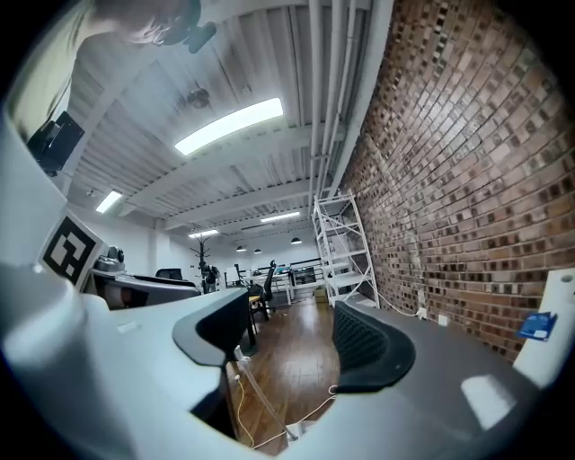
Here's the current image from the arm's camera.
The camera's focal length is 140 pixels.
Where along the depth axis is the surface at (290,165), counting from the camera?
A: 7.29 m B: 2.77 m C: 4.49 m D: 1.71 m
B: 2.77 m
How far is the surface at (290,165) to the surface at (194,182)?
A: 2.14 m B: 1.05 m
A: 2.14 m
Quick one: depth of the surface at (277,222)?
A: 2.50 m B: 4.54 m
B: 4.54 m
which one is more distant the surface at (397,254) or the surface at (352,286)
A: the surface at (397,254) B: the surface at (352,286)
B: the surface at (352,286)
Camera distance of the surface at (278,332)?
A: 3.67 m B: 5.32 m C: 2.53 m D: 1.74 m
D: 1.74 m
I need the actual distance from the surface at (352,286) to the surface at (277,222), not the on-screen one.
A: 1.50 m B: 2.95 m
B: 2.95 m
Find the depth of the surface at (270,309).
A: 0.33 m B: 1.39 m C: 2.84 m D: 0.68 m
C: 2.84 m
